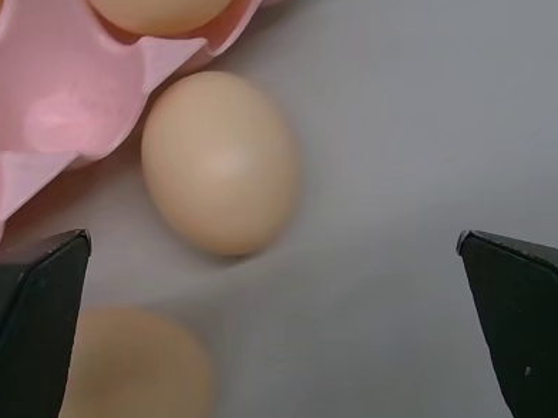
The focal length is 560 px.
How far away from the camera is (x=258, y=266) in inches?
6.20

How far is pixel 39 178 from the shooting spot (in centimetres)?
12.3

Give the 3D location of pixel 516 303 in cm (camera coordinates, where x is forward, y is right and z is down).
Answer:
(9.0, 3.7, 1.5)

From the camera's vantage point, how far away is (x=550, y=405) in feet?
0.264

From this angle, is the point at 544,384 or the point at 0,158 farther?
the point at 0,158

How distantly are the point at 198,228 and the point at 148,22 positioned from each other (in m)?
0.057

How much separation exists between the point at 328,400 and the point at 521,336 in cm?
6.5

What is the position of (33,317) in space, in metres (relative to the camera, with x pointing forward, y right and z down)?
(0.070, -0.032, 0.014)

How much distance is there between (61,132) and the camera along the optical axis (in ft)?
0.484

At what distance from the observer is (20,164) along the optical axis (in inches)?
4.83

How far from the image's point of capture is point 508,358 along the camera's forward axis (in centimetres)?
9.2

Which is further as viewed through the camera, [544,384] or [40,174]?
[40,174]

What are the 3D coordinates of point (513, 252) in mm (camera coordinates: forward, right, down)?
(92, 37, 7)

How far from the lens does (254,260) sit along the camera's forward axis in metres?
0.158

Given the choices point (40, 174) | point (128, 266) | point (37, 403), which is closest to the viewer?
point (37, 403)

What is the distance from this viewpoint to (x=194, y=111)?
139mm

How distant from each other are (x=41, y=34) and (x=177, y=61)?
1.45 inches

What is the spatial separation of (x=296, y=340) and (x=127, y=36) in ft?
0.311

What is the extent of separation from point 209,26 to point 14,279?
0.114 m

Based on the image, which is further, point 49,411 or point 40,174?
point 40,174

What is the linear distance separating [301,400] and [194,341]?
0.101 feet

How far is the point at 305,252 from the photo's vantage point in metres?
0.161

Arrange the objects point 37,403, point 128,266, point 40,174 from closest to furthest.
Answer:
point 37,403
point 40,174
point 128,266
